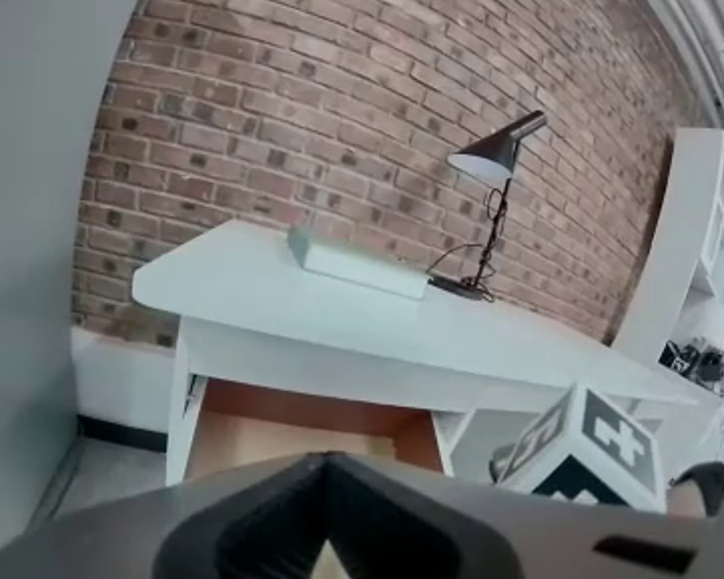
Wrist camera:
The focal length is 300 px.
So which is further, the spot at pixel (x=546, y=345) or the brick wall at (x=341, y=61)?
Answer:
the brick wall at (x=341, y=61)
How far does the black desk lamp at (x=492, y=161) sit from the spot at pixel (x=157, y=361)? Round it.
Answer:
roughly 37 inches
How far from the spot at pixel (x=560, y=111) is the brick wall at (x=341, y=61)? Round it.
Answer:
roughly 30 inches
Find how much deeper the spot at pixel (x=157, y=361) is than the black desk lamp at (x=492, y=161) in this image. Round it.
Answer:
roughly 4 inches
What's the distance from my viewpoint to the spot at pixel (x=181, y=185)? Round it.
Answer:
roughly 24 inches
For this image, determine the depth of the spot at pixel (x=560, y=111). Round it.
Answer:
roughly 35 inches
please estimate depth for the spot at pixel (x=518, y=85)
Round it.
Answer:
roughly 32 inches
